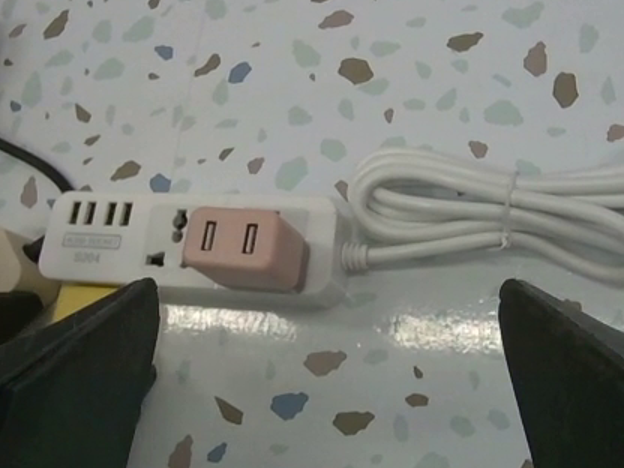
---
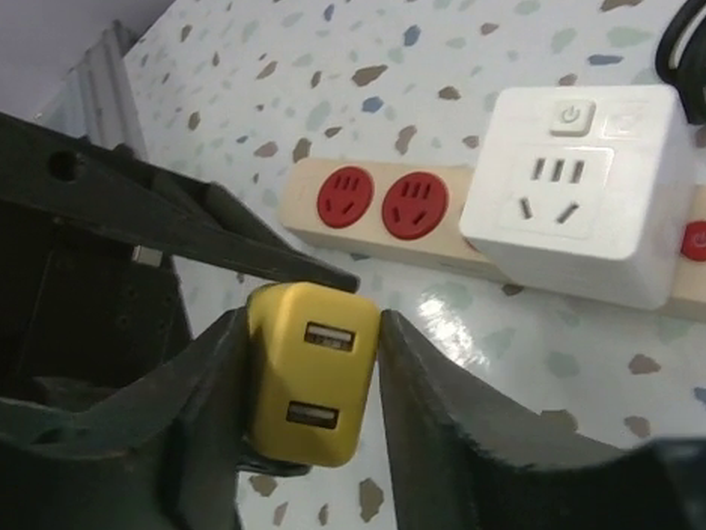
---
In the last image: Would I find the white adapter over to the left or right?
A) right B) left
A
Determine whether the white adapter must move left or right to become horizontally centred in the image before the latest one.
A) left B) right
B
